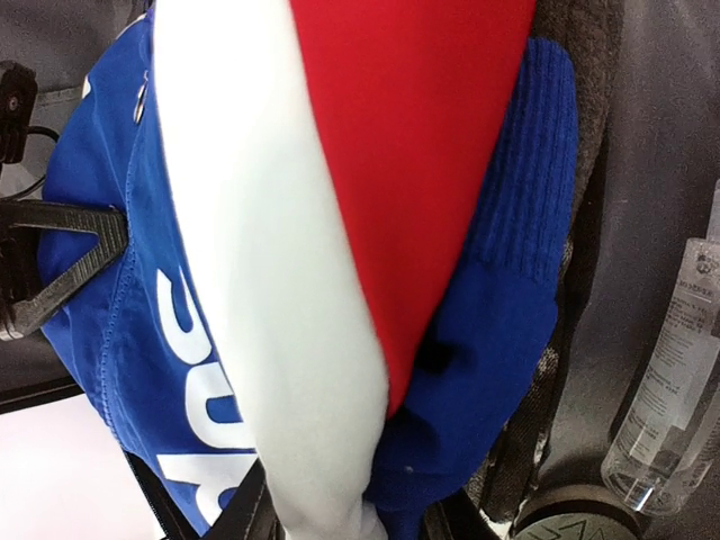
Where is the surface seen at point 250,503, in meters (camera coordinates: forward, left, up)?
(0.067, 0.021, -0.047)

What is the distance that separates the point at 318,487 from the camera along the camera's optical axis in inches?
2.41

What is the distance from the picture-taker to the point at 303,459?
2.39 inches

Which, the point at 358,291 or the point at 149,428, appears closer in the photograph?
the point at 358,291

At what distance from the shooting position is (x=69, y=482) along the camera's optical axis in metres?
0.378

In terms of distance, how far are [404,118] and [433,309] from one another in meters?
0.030

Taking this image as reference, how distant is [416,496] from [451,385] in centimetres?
2.5

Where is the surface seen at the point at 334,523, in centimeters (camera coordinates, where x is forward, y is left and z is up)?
(6.3, 0.3, -4.9)

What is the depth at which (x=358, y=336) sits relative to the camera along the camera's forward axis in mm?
57

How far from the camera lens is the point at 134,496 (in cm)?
45.3

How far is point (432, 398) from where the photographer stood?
2.46 inches

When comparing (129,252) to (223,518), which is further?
(129,252)

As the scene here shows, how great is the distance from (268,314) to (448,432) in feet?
0.121

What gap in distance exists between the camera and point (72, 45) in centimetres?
25.6

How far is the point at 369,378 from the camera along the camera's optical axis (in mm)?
59

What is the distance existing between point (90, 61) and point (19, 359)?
0.925 feet

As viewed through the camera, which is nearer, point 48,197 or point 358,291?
point 358,291

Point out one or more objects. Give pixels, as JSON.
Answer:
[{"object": "clear plastic bottle", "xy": [675, 383]}]
